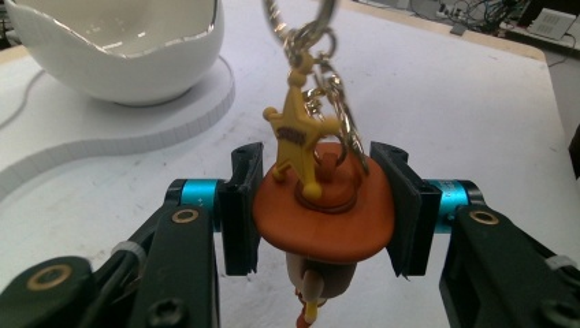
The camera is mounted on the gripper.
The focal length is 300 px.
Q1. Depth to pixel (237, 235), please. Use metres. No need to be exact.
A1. 0.08 metres

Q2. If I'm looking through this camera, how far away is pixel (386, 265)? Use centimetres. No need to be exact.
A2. 17 centimetres

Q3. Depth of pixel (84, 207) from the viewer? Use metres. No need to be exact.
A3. 0.18 metres

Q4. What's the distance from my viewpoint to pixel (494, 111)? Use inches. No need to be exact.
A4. 12 inches

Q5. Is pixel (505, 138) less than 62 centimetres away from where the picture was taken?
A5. yep

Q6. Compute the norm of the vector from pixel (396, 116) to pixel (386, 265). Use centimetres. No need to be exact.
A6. 16 centimetres

